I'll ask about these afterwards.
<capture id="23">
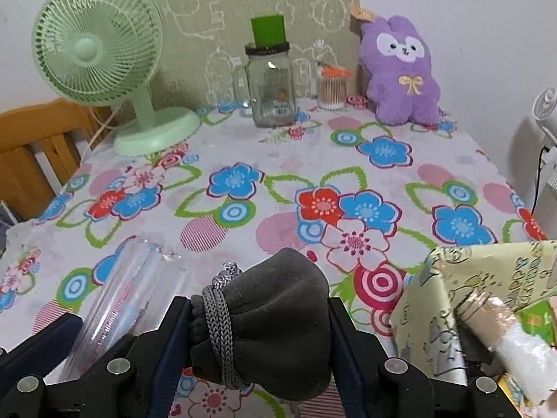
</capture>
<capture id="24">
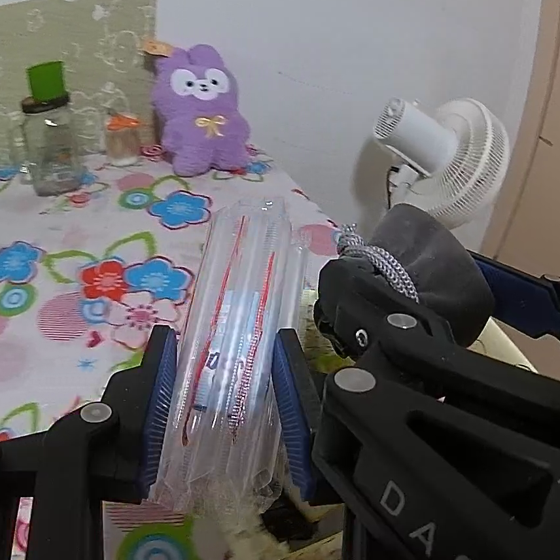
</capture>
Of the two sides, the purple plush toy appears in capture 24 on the left.
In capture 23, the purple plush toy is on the right.
